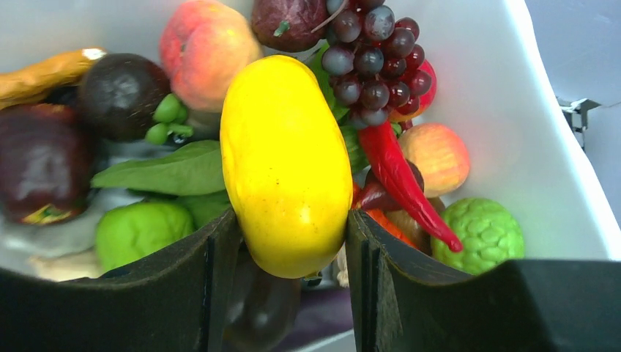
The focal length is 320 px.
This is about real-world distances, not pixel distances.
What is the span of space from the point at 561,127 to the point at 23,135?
364 mm

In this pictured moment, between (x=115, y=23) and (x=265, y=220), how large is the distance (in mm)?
196

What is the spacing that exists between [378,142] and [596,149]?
15.50 inches

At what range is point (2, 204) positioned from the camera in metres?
0.195

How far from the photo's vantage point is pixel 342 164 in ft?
0.465

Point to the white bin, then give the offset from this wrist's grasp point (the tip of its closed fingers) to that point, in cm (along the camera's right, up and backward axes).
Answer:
[505, 110], offset (16.9, 7.4, -11.1)

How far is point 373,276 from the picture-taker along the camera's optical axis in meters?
0.095

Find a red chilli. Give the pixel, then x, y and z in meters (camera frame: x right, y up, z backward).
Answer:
(399, 176), at (0.067, 0.002, -0.241)

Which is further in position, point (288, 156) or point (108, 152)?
point (108, 152)

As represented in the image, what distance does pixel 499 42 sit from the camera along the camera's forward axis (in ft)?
0.829

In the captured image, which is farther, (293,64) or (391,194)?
(391,194)

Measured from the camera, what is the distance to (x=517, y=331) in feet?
0.126

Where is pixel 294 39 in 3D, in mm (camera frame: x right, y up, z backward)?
(-11, 92, -209)

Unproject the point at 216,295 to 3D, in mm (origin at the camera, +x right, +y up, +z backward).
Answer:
(-32, -39, -107)

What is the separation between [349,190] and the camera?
0.472ft

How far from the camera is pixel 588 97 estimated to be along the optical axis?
1.429 ft

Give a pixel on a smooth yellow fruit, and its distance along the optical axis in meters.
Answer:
(285, 161), 0.129 meters

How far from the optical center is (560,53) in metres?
0.362

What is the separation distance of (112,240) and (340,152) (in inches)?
6.89

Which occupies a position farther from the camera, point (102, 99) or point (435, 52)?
point (435, 52)
